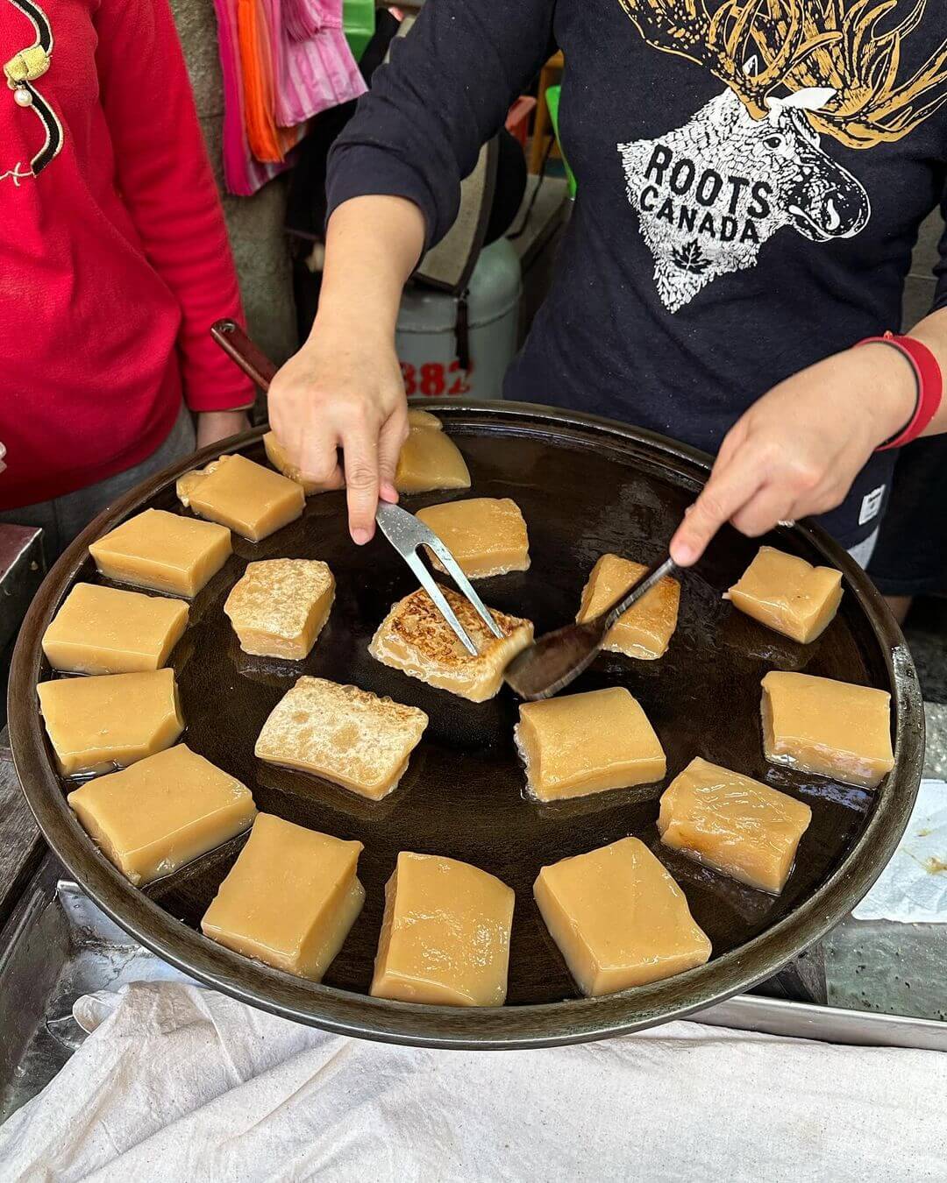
Report the longest visible dimension of the large round griddle. (Unit: centimetres) No need to be exact.

60 cm end to end.

